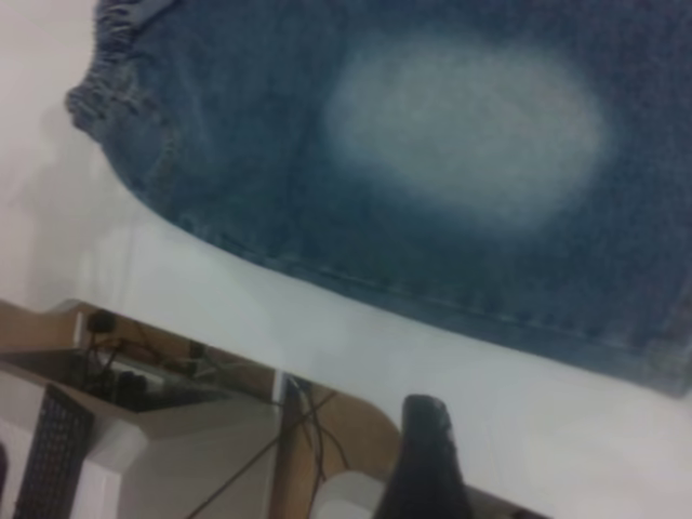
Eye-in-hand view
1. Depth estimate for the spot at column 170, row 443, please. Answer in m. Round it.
The depth is 1.17 meters.
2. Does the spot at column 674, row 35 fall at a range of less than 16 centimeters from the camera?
No
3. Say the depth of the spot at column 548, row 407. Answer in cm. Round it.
Estimated at 34 centimeters.
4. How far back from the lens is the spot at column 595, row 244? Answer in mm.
Looks like 330 millimeters.
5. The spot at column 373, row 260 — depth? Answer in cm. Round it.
Around 40 centimeters.
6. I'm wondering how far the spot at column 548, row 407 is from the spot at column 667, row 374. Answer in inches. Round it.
I get 2 inches.
